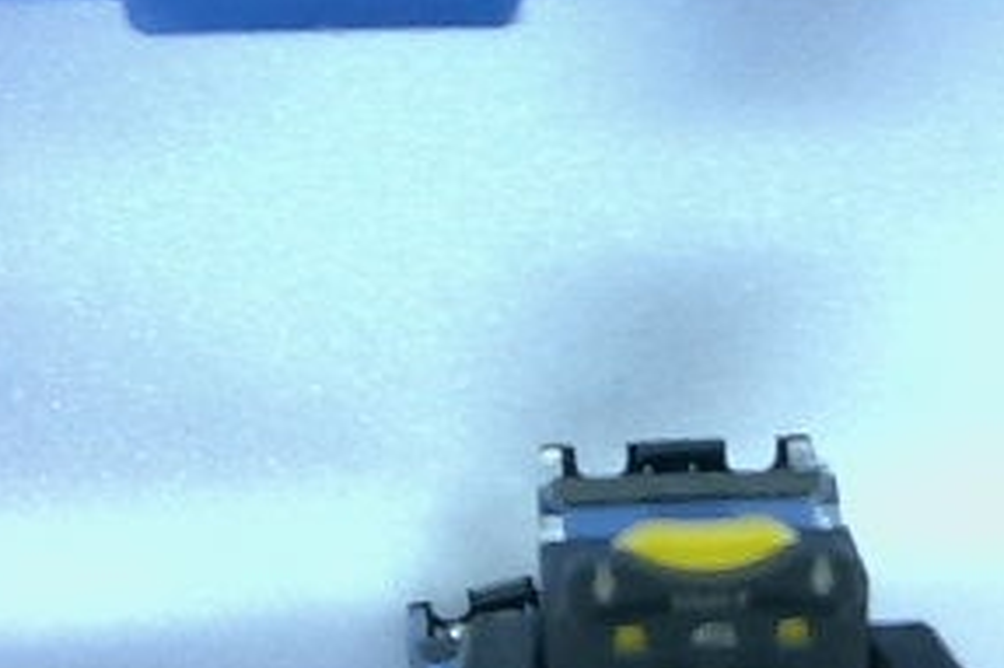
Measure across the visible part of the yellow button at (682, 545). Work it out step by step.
Real span: about 1.7 cm
Edge pixels: (617, 548), (795, 541)
Span in pixels = sqrt((795 - 617)^2 + (548 - 541)^2) = 178 px
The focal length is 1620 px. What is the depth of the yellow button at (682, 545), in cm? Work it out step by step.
Distance = focal length * real span / span in pixels = 1620 * 1.7 / 178 = 15.5 cm
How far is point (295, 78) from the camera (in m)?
0.241
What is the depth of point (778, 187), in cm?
25.4
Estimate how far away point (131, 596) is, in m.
0.249
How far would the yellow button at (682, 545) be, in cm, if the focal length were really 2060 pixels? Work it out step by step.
Distance = focal length * real span / span in pixels = 2060 * 1.7 / 178 = 19.7 cm
